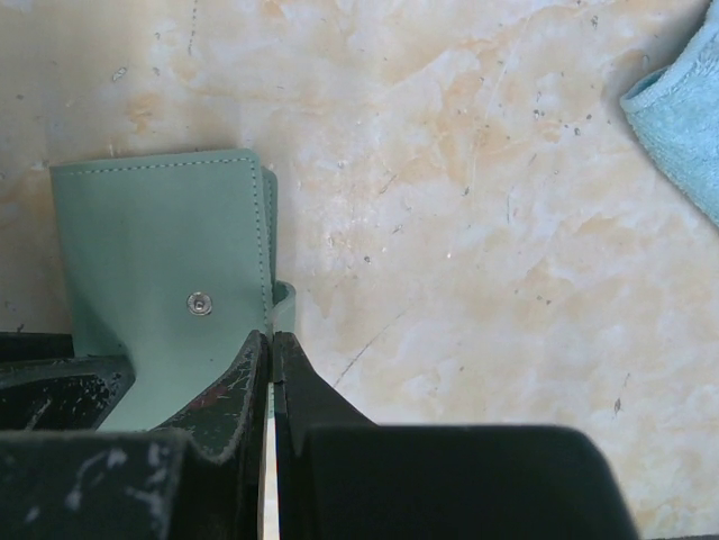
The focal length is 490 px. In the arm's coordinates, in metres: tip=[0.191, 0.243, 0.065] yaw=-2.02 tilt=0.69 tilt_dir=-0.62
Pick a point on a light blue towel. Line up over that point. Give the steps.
Light blue towel: pixel (692, 106)
Where the gripper would land: (266, 316)
Error right in the picture: about 0.168 m
Error up in the picture: about 0.078 m
Picture right, in the arm's axes = (cos(yaw), sin(yaw)) = (cos(-2.02), sin(-2.02)) = (-0.434, -0.901)
Picture up, in the arm's axes = (-sin(yaw), cos(yaw)) = (0.901, -0.434)
Move = error right * picture right + error up * picture up = 0.168 * (-0.434, -0.901) + 0.078 * (0.901, -0.434) = (-0.003, -0.185) m
Target = tip + move = (0.191, 0.243) + (-0.003, -0.185) = (0.188, 0.058) m
Length of the move = sqrt((-0.003)^2 + (-0.185)^2) = 0.185 m
Lined up before moving (within 0.02 m)? 0.185 >= 0.02, so no
